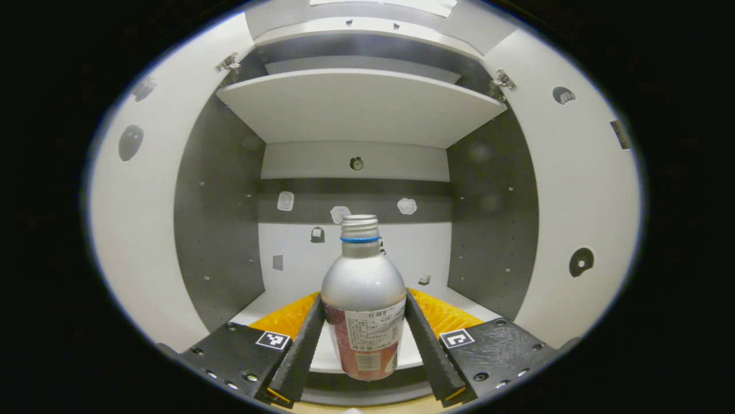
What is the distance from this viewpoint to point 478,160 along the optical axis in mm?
316

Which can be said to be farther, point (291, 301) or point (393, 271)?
point (291, 301)

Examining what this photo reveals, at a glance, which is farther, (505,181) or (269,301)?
(269,301)

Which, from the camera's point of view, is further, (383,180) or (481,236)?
(383,180)

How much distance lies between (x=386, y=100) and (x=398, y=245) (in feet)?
1.105

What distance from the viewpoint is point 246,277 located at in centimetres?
29.2

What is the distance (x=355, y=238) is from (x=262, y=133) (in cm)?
38.1

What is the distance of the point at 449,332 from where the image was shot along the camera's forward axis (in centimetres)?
7.1

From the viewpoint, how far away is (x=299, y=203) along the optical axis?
38.5cm

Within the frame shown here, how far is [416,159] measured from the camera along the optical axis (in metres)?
0.428

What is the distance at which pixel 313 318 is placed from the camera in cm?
9.9

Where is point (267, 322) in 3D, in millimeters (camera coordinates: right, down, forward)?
(-66, 85, 87)

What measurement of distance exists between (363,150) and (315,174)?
0.128m

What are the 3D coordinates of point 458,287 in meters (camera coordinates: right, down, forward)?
(0.220, 0.212, 0.363)

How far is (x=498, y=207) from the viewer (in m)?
0.264

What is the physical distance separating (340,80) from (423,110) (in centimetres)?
15.8

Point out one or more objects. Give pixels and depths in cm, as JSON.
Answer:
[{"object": "bottom shelf", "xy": [258, 302], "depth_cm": 30.7}, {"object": "cabinet", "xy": [221, 207], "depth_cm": 22.9}, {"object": "bottle", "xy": [363, 305], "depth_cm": 9.2}]

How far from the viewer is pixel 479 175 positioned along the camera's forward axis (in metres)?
0.316
